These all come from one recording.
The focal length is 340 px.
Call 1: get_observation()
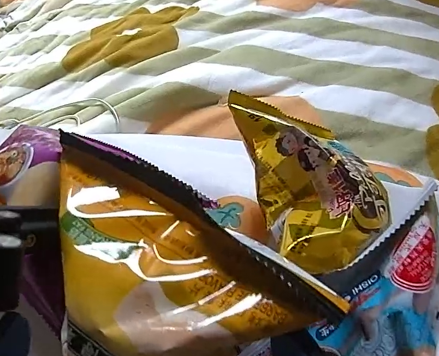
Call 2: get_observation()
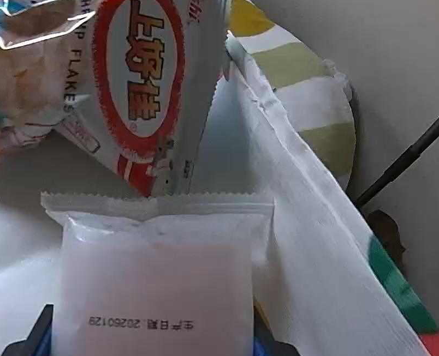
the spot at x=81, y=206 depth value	0.103 meters
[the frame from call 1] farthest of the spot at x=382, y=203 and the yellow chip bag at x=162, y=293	the spot at x=382, y=203
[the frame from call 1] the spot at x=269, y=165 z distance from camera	0.169 meters
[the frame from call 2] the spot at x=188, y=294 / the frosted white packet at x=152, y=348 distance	0.019 meters
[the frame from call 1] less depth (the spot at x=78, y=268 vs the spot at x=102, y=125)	the spot at x=78, y=268
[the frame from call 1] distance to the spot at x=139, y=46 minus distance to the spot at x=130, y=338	0.512 meters
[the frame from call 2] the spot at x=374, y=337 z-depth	0.083 meters
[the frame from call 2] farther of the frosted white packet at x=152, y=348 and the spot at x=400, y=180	the spot at x=400, y=180
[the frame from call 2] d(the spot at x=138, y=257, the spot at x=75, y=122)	0.052 meters
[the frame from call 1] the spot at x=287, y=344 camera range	0.095 meters
